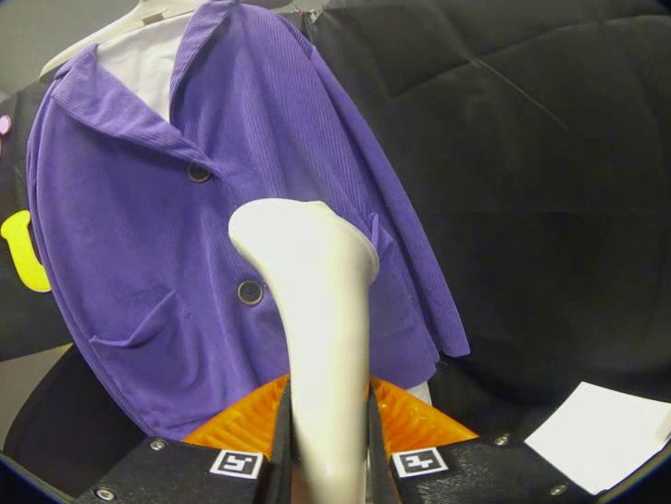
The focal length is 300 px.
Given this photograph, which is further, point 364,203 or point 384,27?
point 384,27

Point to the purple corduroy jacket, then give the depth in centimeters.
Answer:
[160, 244], 25.0 centimeters

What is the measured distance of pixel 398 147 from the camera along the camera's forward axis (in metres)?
0.869

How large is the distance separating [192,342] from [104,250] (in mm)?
135

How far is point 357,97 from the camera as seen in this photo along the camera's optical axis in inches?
37.67

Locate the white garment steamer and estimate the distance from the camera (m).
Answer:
(317,318), 0.119 m

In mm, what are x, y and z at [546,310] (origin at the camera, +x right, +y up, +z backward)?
(487, -157, -565)

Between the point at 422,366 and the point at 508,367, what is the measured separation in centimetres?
59.1

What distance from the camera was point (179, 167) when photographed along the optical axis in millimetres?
242

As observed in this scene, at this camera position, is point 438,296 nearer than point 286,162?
No

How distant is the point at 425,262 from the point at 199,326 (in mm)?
242

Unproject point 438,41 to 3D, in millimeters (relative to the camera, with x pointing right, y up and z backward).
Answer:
(262, 594, -541)

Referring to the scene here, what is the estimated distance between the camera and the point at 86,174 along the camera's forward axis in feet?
0.719

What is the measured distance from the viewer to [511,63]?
41.6 cm

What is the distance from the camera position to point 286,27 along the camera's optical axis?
0.271m

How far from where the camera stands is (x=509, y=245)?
623 millimetres

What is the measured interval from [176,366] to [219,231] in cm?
16.0

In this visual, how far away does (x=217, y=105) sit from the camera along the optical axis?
0.255 metres

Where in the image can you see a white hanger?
(170,3)
